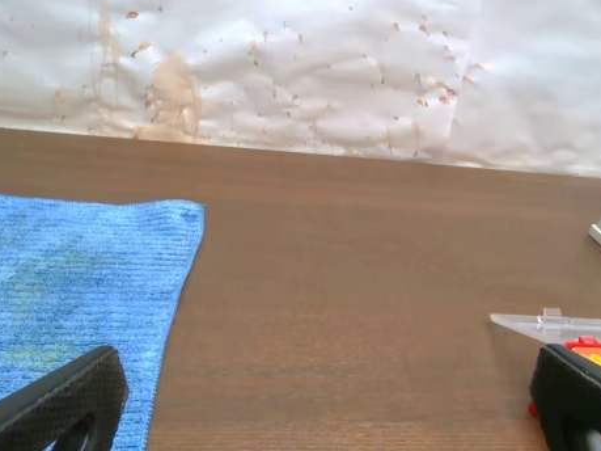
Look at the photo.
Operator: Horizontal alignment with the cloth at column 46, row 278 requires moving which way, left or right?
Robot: With respect to the fingers, the cloth at column 46, row 278 is located on the left.
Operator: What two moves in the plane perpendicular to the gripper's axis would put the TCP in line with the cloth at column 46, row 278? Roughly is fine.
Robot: To center the cloth at column 46, row 278 on the tool axis, the gripper moves 9 in to the left and 5 in down.
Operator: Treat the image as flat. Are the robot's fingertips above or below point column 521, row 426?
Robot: In the image, the robot's fingertips are above point column 521, row 426.
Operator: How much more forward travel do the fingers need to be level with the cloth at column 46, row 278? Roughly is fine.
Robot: The gripper's remaining advance to be level with the cloth at column 46, row 278 is 8 in.
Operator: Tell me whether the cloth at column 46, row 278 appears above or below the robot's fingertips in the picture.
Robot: In the picture, the cloth at column 46, row 278 is above the robot's fingertips.
